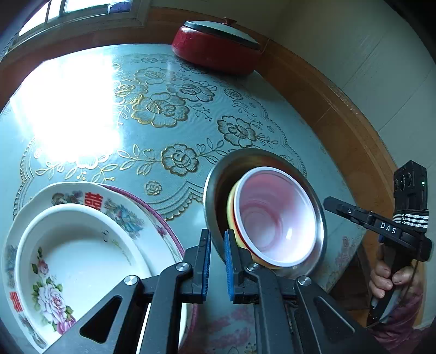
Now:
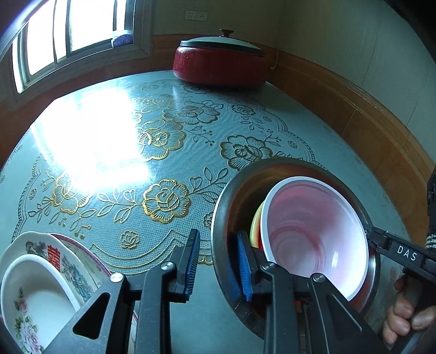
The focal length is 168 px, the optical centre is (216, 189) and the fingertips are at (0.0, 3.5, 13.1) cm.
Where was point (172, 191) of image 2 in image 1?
[184, 153]
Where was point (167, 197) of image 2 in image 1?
[181, 157]
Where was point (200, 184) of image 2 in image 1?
[204, 150]
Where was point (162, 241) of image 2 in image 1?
[180, 188]
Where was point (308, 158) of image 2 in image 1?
[282, 142]
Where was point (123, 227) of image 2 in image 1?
[146, 178]
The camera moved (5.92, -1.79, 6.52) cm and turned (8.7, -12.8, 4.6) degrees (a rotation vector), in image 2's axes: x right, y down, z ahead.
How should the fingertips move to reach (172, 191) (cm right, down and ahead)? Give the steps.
Same point in image 1: (184, 153)
Lens distortion: small
With the camera's turn undone = (184, 153) rotated by (-8.7, 12.8, -4.6) degrees = (221, 181)
Parallax in x = 221 - 172 = 49 px
Pixels from centre = 221 - 216 = 5 px
Depth = (focal length * move right - pixels from centre * move ahead) / parallax = (168 * 5.92 - 5 * 6.52) / 49 = (994.56 - 32.6) / 49 = 961.96 / 49 = 19.6 cm
Right of the camera = (x - centre x) * depth / focal length = (172 - 216) * 19.6 / 168 = -5.1 cm
Down from the camera = (y - centre y) * depth / focal length = (191 - 189) * 19.6 / 168 = 0.2 cm
From the fingertips = (right, down, depth) - fingertips = (-5.1, 0.2, 19.6) - (0.0, 3.5, 13.1) = (-5.1, -3.3, 6.5) cm
Between the fingers? no
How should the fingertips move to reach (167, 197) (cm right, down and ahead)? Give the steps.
Same point in image 1: (181, 157)
Lens distortion: small
With the camera's turn undone = (181, 157) rotated by (-8.7, 12.8, -4.6) degrees = (218, 185)
Parallax in x = 218 - 167 = 51 px
Pixels from centre = 218 - 216 = 2 px
Depth = (focal length * move right - pixels from centre * move ahead) / parallax = (168 * 5.92 - 2 * 6.52) / 51 = (994.56 - 13.04) / 51 = 981.52 / 51 = 19.2 cm
Right of the camera: about -5.8 cm
Down from the camera: about 1.0 cm
From the fingertips = (right, down, depth) - fingertips = (-5.8, 1.0, 19.2) - (0.0, 3.5, 13.1) = (-5.8, -2.5, 6.1) cm
Between the fingers? no
